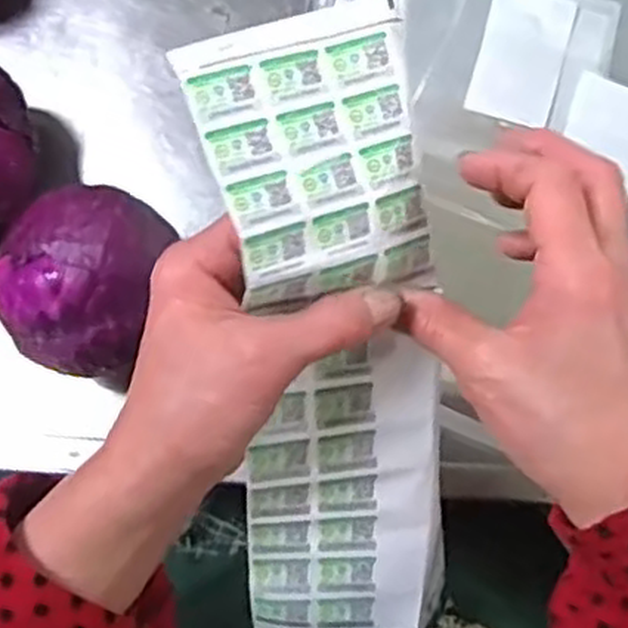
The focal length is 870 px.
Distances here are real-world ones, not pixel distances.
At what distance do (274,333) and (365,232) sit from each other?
0.05 metres

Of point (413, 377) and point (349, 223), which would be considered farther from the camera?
point (413, 377)

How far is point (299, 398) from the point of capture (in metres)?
0.35

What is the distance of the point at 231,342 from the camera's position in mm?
311

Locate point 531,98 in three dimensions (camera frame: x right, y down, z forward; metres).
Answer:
(0.144, -0.143, 0.568)

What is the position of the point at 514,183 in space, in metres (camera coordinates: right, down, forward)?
(0.075, -0.048, 0.320)

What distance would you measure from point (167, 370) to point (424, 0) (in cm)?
36.9

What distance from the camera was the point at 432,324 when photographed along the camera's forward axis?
335 mm

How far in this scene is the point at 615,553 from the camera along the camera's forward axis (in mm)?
295

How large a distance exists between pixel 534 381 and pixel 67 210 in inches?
11.82

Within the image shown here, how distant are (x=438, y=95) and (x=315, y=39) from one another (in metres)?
0.26

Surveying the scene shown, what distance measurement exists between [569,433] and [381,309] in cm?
8.0

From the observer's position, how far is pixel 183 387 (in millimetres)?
314

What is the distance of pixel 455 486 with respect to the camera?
0.53 meters

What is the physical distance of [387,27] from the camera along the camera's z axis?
33.1cm

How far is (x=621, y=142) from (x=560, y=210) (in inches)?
11.61

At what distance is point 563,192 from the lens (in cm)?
30.6

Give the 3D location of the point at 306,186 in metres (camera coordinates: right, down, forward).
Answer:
(-0.002, -0.047, 0.319)

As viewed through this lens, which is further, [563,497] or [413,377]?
[413,377]

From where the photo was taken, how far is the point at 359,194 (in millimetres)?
329
